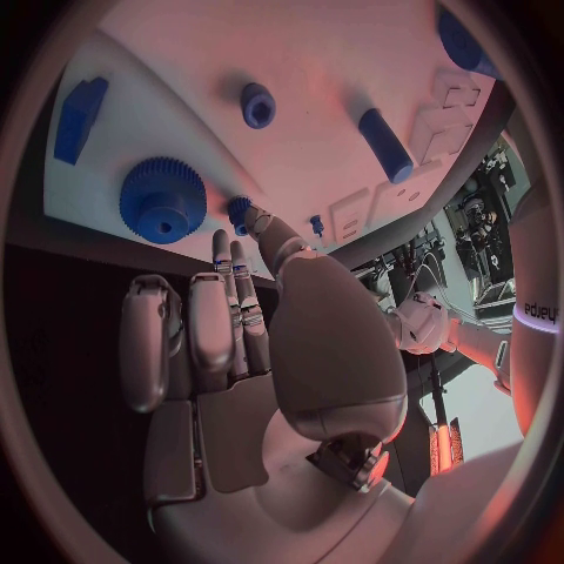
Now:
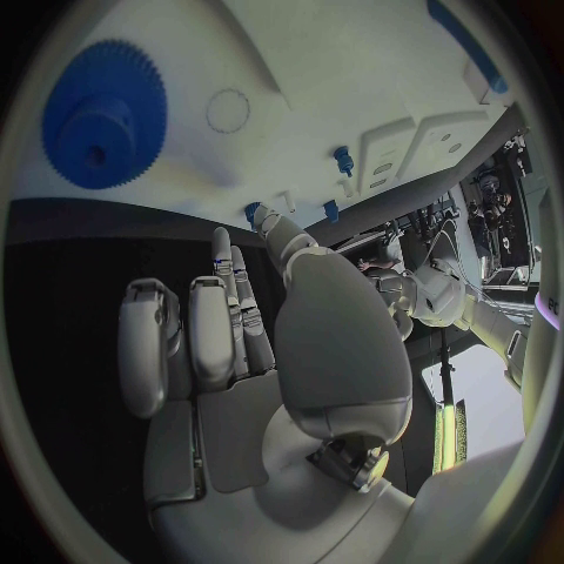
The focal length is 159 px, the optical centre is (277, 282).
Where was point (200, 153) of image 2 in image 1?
[220, 226]
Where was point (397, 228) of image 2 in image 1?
[385, 263]
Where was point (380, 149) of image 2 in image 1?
[344, 214]
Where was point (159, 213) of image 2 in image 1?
[183, 257]
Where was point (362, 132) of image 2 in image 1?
[329, 204]
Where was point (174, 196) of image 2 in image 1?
[198, 249]
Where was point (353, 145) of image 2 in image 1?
[323, 212]
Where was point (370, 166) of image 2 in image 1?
[339, 225]
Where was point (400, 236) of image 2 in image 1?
[389, 271]
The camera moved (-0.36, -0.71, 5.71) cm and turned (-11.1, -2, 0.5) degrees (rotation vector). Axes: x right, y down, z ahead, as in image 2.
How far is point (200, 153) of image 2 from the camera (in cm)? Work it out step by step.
Same point in image 1: (220, 226)
Lens distortion: too large to triangulate
Estimated depth ≈ 7.8 cm
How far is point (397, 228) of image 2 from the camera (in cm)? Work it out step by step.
Same point in image 1: (385, 263)
Lens distortion: too large to triangulate
Estimated depth ≈ 106.6 cm
